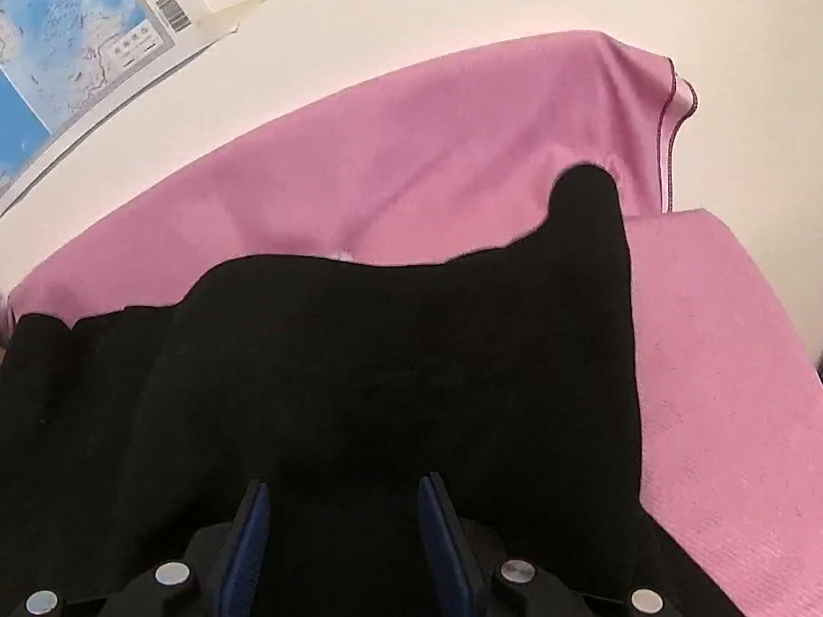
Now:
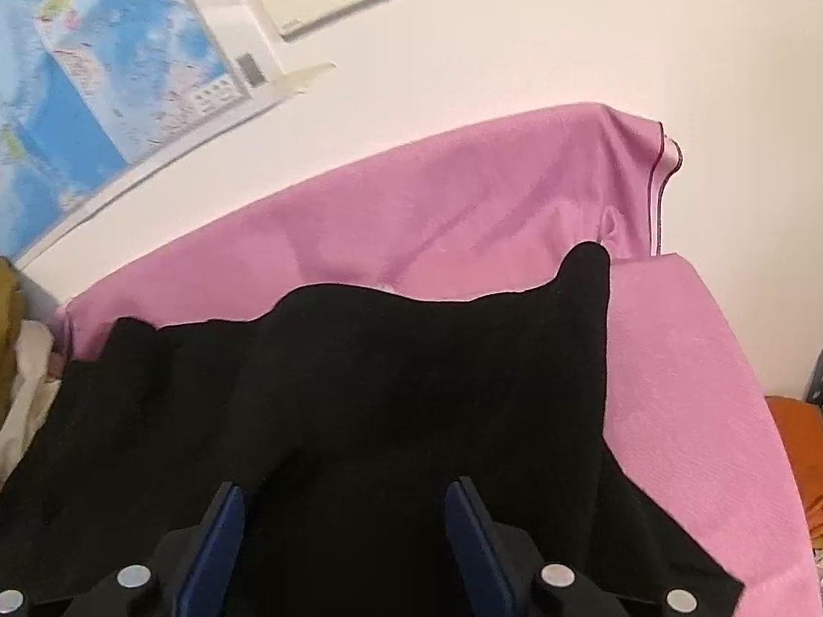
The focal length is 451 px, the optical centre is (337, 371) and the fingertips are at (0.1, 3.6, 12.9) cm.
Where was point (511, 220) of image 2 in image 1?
[494, 169]
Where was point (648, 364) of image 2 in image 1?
[673, 344]
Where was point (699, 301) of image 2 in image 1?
[735, 271]
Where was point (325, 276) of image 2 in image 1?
[268, 245]
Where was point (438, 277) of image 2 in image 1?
[405, 239]
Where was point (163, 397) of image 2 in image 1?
[68, 408]
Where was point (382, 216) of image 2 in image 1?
[338, 170]
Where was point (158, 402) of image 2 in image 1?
[62, 408]
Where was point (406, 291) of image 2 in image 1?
[364, 257]
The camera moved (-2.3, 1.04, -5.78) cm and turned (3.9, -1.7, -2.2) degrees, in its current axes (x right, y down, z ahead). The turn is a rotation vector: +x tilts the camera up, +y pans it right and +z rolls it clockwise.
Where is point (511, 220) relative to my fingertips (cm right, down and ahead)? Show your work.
In image 1: (494, 169)
Lens distortion: too large to triangulate
Estimated depth ≈ 30.8 cm
Right of the camera ≈ 13.1 cm
Down from the camera ≈ -11.4 cm
Offset = (right, down, depth) − fingertips = (13.1, -11.4, 30.8) − (0.1, 3.6, 12.9) = (13.0, -15.0, 17.9) cm
Would closing now pinch that exact spot? no
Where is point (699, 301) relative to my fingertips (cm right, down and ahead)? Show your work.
In image 1: (735, 271)
Lens distortion: too large to triangulate
Estimated depth ≈ 19.4 cm
Right of the camera ≈ 20.7 cm
Down from the camera ≈ -4.0 cm
Offset = (right, down, depth) − fingertips = (20.7, -4.0, 19.4) − (0.1, 3.6, 12.9) = (20.6, -7.6, 6.5) cm
Would closing now pinch that exact spot? no
